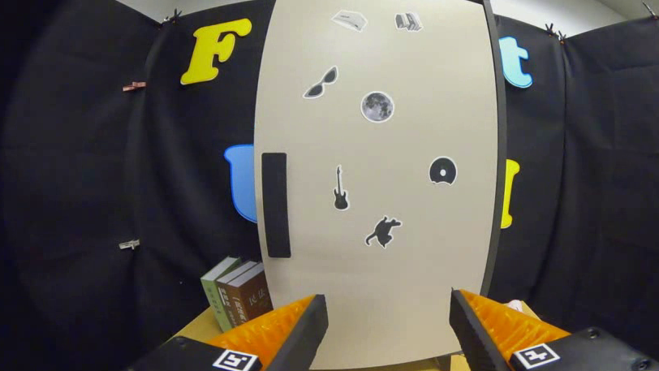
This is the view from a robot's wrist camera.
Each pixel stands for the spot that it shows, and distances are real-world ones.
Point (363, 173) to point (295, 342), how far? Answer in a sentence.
A string stretched from point (363, 173) to point (295, 342) would measure 0.230 m.

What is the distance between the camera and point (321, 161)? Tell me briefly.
The z-distance from the camera to point (321, 161) is 0.298 m.

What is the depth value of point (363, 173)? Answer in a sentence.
Seen from the camera, point (363, 173) lies at a depth of 0.302 m.

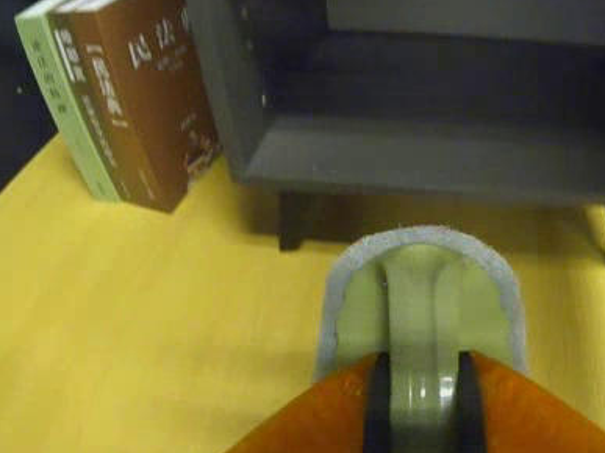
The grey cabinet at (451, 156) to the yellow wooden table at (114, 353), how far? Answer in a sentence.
A string stretched from the grey cabinet at (451, 156) to the yellow wooden table at (114, 353) would measure 0.352 m.

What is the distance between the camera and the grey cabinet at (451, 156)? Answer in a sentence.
The z-distance from the camera to the grey cabinet at (451, 156) is 0.378 m.

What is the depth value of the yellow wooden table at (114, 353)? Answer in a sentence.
Seen from the camera, the yellow wooden table at (114, 353) lies at a depth of 0.434 m.

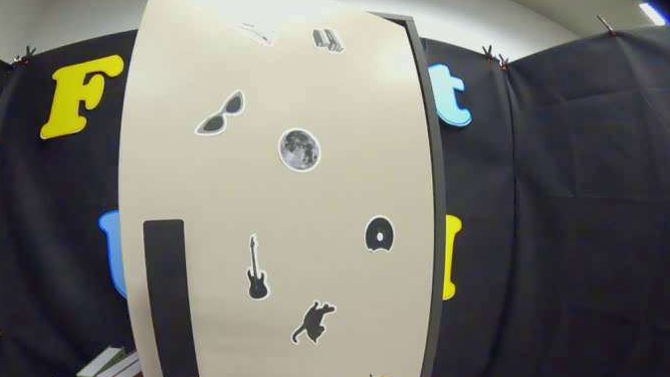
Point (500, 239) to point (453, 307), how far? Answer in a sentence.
A string stretched from point (500, 239) to point (453, 307) would measure 0.315 m.

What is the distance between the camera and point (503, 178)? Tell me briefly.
The z-distance from the camera to point (503, 178) is 1.039 m.

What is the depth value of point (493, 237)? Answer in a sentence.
Seen from the camera, point (493, 237) lies at a depth of 1.018 m.

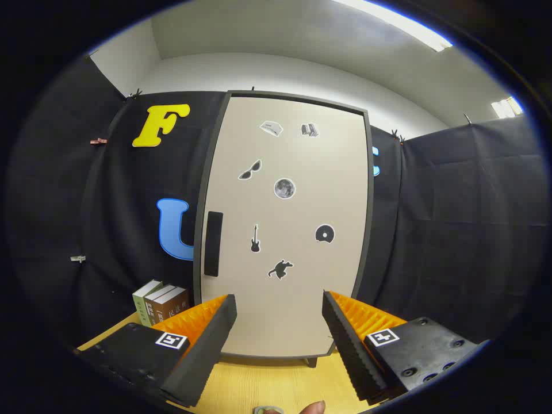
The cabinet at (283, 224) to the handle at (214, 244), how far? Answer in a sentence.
A string stretched from the cabinet at (283, 224) to the handle at (214, 244) would measure 0.140 m.

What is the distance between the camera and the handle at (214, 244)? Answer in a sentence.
The z-distance from the camera to the handle at (214, 244) is 0.340 m.

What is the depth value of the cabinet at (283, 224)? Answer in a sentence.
Seen from the camera, the cabinet at (283, 224) lies at a depth of 0.351 m.

